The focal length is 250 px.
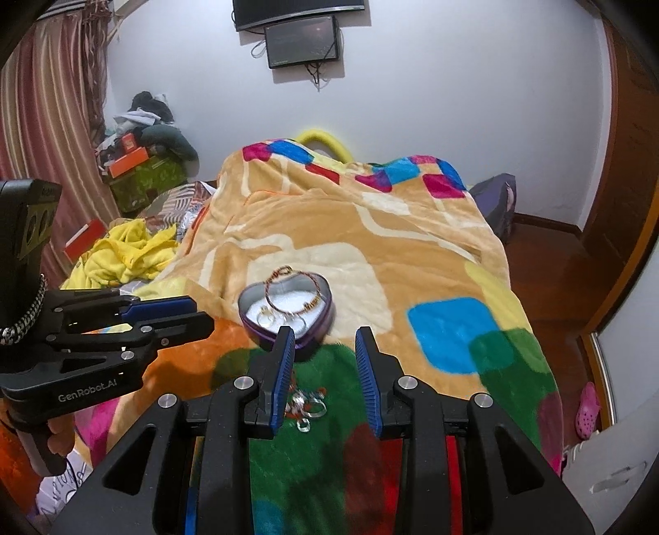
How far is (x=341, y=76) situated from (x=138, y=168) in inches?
52.63

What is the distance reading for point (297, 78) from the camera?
1.130 m

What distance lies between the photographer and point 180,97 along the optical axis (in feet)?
4.131

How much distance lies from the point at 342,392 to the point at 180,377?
14.8cm

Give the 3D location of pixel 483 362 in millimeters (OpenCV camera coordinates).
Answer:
(158, 87, 200)

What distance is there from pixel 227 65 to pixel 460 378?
1.787m

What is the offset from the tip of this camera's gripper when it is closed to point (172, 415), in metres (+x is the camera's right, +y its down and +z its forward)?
(-0.043, 0.004, -0.075)

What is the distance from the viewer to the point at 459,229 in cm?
51.8

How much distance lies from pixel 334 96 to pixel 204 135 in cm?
93.1

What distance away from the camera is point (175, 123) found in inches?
55.13

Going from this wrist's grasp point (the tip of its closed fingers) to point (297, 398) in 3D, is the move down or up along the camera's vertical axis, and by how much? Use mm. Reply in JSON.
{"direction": "down", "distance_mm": 70}

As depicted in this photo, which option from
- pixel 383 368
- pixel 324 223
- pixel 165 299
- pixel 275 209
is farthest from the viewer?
pixel 275 209

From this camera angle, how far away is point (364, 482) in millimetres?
136

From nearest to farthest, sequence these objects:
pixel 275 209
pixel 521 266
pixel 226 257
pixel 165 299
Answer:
pixel 165 299 < pixel 226 257 < pixel 275 209 < pixel 521 266

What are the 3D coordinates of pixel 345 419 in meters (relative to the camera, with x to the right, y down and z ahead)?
(0.020, 0.118, 0.180)

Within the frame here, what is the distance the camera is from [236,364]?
0.231 metres

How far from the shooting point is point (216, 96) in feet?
4.103

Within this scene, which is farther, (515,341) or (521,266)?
(521,266)

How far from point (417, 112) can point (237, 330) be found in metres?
1.430

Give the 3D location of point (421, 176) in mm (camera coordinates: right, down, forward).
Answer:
(293, -279, 664)

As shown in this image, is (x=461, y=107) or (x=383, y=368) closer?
(x=383, y=368)

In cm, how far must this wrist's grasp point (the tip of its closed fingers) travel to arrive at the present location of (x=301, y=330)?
10.4

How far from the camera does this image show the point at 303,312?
0.847ft

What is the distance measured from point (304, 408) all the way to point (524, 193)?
1.845 metres

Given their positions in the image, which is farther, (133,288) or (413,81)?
(413,81)

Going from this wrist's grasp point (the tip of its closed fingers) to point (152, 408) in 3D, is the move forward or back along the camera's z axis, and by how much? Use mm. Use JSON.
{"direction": "back", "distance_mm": 75}

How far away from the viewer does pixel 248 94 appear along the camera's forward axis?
4.039 feet
